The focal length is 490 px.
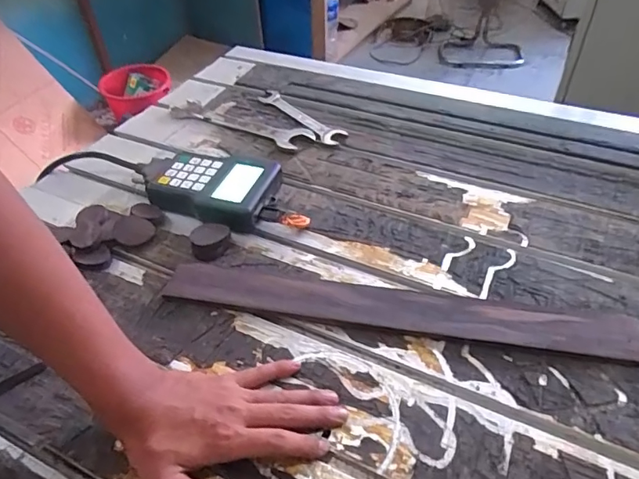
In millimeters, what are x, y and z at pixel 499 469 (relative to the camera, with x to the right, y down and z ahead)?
(139, 177, 379)

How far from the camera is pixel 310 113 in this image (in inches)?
30.87

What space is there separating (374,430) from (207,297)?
0.21 meters

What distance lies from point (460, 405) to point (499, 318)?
9.7cm

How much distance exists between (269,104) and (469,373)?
544 millimetres

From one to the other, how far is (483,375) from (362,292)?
13.6cm

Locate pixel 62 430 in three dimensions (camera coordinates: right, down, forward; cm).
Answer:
(-21.5, 16.0, 41.2)

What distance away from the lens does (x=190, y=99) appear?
82.5cm

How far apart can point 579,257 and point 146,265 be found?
1.578ft

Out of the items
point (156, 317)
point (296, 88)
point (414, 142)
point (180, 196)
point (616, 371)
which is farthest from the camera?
point (296, 88)

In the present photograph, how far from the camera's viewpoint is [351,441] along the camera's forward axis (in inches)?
15.73

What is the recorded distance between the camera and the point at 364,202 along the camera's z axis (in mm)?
620

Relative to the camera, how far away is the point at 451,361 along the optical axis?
449 millimetres

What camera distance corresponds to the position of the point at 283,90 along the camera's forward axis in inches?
32.99

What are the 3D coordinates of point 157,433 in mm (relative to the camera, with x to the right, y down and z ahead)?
(-123, 147, 372)

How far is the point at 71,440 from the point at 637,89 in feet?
5.74

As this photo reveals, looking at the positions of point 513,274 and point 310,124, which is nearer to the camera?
point 513,274

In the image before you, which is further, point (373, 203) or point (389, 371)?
point (373, 203)

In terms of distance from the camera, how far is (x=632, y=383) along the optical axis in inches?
16.67

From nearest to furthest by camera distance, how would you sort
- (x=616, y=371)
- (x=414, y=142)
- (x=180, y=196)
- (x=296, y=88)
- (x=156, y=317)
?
(x=616, y=371), (x=156, y=317), (x=180, y=196), (x=414, y=142), (x=296, y=88)

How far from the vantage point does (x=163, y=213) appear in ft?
2.03

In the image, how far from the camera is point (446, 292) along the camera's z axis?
1.650 ft

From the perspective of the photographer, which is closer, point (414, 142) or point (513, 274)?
point (513, 274)
